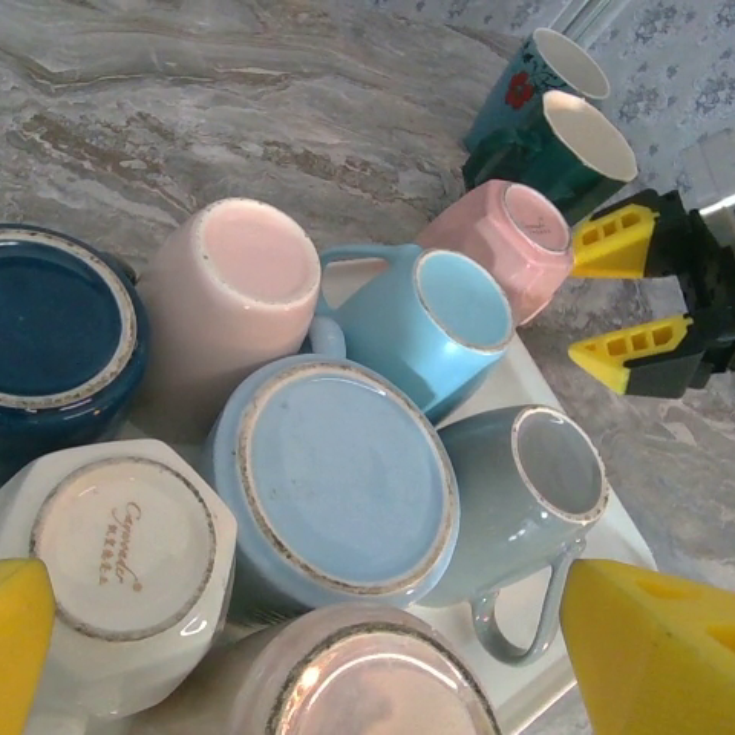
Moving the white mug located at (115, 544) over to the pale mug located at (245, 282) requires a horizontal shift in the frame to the right.
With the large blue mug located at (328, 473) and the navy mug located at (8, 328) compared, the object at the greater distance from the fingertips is the navy mug.
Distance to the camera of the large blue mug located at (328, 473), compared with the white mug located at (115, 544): farther.
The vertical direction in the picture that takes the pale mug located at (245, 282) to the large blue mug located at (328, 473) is down.
